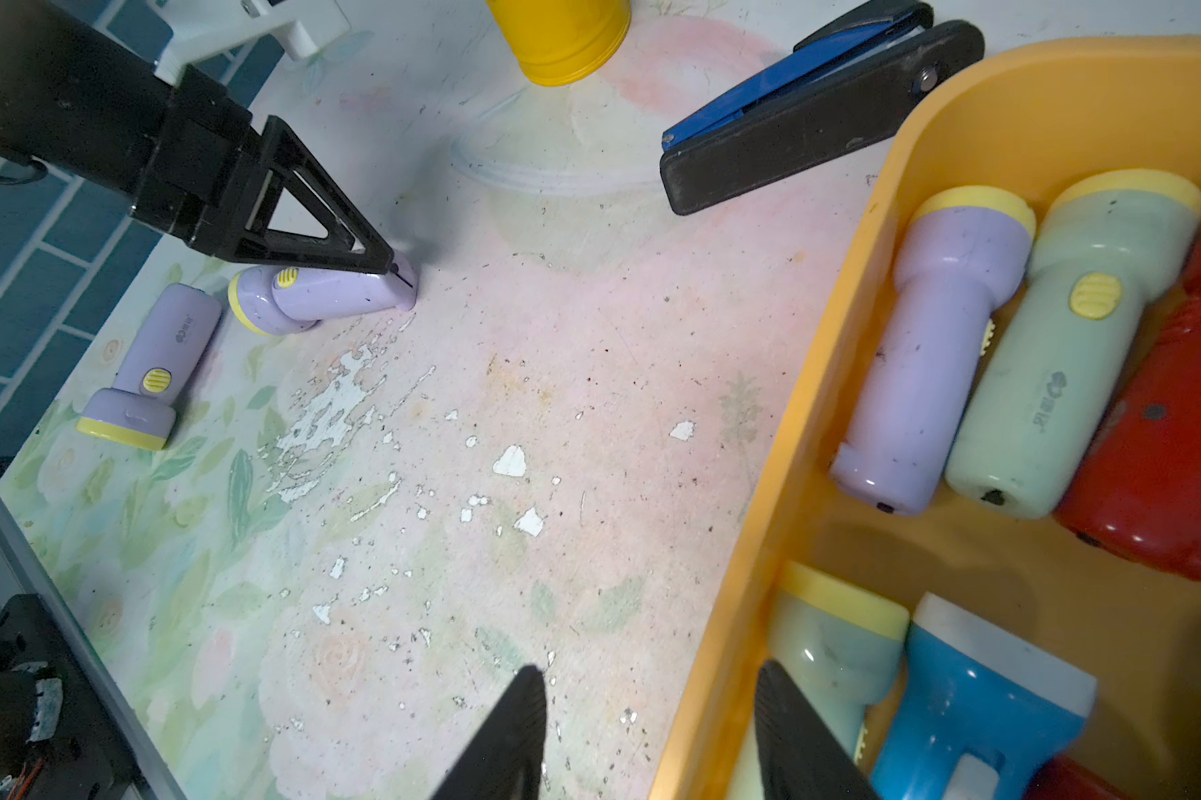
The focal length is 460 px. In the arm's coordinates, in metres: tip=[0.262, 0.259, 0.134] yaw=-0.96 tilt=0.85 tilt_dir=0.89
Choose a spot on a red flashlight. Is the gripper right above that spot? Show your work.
Red flashlight: pixel (1130, 483)
Spot straight below the gripper: (687, 655)
Error right in the image ≈ 0.140 m
Error up in the image ≈ 0.048 m
Image right, in the arm's axes = (cos(yaw), sin(yaw)) = (cos(-0.96), sin(-0.96)) = (0.574, -0.819)
Image up, in the arm's axes = (-sin(yaw), cos(yaw)) = (0.819, 0.574)
Move = error right × image right + error up × image up = 0.140 × (0.574, -0.819) + 0.048 × (0.819, 0.574) = (0.120, -0.087) m
Target = tip + move = (0.262, 0.259) + (0.120, -0.087) = (0.382, 0.172) m
Distance to move = √(0.120² + (-0.087)²) = 0.148 m
Lined up (within 0.02 m)? 0.148 ≥ 0.02, so no
